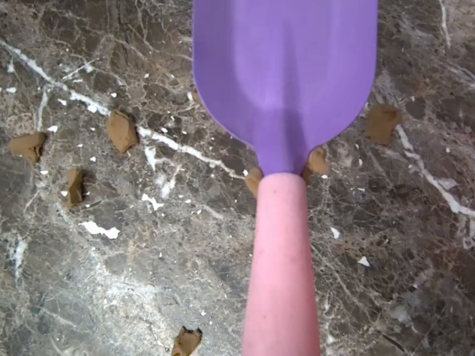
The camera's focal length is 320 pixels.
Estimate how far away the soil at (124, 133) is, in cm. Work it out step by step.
True size ≈ 3.1 cm
Edge pixels: (110, 112), (133, 146)
Apparent size = √((133 - 110)² + (146 - 112)²) = 41 px
Distance from the camera = focal length × true size / apparent size = 320 × 3.1 / 41 = 24.2 cm
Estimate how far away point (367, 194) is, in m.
0.24
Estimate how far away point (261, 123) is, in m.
0.12
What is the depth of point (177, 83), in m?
0.27
